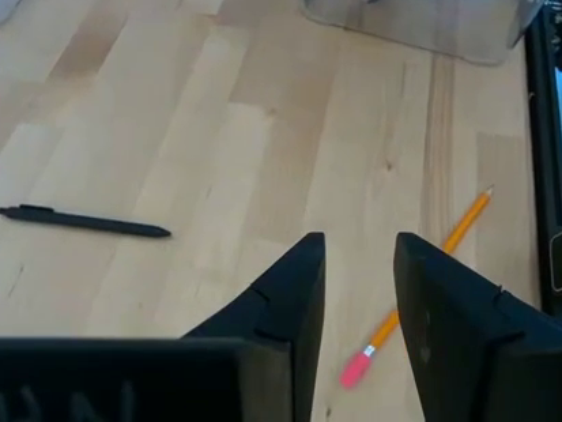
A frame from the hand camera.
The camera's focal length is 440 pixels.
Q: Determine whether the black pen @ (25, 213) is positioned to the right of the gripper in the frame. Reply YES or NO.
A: NO
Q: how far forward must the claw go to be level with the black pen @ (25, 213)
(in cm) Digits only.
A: 23.2
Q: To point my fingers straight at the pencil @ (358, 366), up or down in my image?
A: down
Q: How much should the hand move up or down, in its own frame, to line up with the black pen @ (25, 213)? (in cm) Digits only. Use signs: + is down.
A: 9.3
